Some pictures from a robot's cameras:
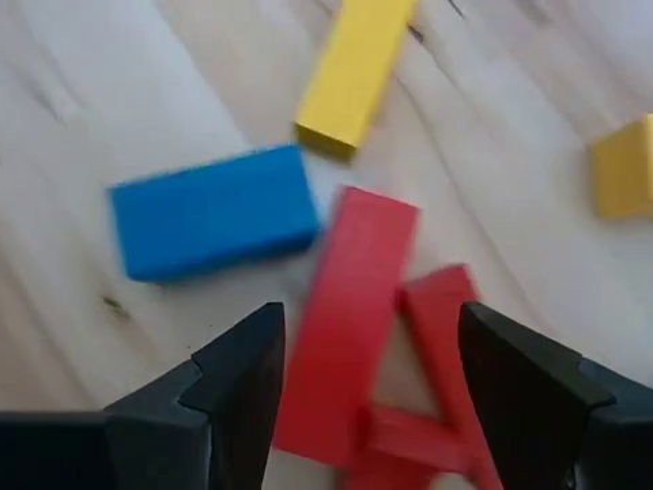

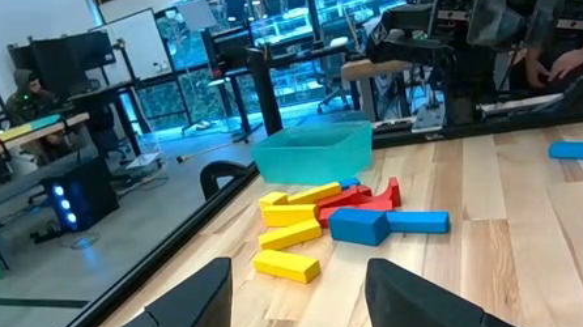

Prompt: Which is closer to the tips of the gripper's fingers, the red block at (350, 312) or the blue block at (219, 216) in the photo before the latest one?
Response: red block

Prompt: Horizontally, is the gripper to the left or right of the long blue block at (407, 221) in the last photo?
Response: left

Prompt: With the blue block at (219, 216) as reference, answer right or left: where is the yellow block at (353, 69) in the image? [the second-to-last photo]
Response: right

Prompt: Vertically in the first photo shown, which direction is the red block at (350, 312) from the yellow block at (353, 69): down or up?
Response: down

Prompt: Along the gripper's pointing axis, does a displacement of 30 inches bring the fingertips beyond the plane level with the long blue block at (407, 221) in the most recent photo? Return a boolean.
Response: True

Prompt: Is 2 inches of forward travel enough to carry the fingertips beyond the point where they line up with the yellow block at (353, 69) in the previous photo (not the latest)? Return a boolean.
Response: False

